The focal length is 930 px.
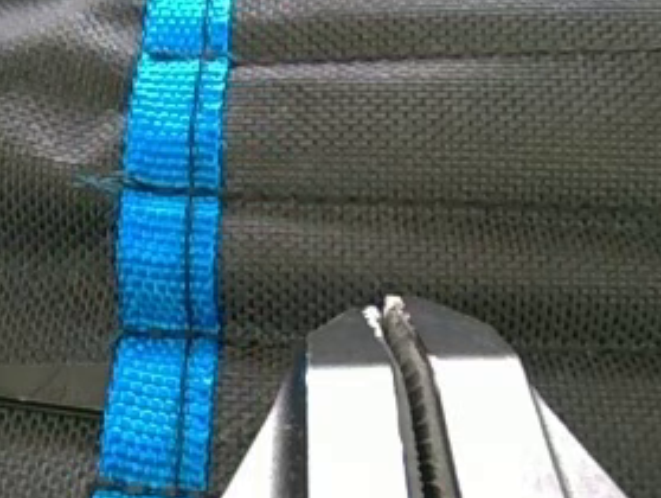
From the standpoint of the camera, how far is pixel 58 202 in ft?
0.365

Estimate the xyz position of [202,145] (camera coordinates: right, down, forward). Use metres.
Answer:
(-0.015, -0.012, 0.111)

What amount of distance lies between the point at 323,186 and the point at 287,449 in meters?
0.044

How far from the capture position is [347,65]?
11.8cm

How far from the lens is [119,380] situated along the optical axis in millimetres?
104

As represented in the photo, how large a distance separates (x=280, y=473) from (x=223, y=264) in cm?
4.0

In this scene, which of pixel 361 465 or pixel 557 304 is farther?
pixel 557 304

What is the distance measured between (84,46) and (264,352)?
0.048m

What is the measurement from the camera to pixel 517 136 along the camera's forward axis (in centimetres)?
11.2

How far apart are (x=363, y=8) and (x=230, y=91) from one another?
0.82 inches

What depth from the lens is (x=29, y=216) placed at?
112 millimetres

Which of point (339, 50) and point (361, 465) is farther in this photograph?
point (339, 50)

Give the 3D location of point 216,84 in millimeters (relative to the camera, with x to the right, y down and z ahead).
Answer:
(-14, -20, 116)

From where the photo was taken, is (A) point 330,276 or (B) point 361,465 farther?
(A) point 330,276

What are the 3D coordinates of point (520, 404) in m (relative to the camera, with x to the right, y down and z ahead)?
(0.015, 0.013, 0.076)

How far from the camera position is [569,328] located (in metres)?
0.110

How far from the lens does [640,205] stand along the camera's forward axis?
11.1 cm

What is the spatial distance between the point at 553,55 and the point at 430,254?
0.030 m

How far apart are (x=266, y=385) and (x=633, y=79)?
58 mm

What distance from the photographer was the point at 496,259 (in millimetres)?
110

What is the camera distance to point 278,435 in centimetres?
7.6
